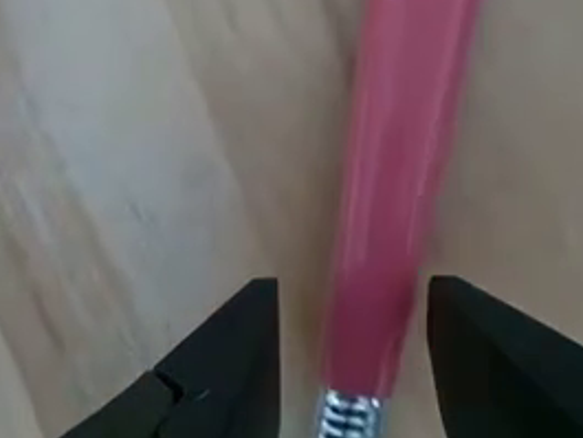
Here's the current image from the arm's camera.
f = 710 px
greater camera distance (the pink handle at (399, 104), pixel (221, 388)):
the pink handle at (399, 104)
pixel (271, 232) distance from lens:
11.5 cm
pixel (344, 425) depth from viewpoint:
11.2 cm
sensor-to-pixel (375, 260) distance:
10.8 cm
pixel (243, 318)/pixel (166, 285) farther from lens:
pixel (166, 285)
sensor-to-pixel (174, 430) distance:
6.3 cm
